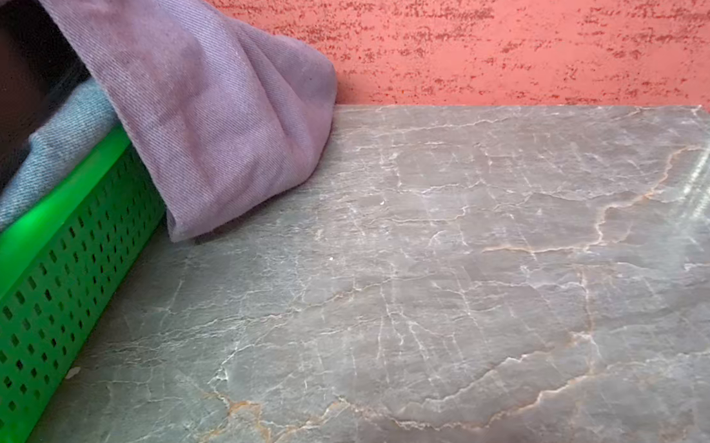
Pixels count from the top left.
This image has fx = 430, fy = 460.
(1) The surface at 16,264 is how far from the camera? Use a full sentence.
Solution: The camera sees the surface at 16,264 at a depth of 164 millimetres.
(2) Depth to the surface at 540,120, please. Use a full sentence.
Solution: From the viewpoint of this photo, the surface at 540,120 is 408 millimetres away.
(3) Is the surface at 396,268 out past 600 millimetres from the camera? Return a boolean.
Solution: false
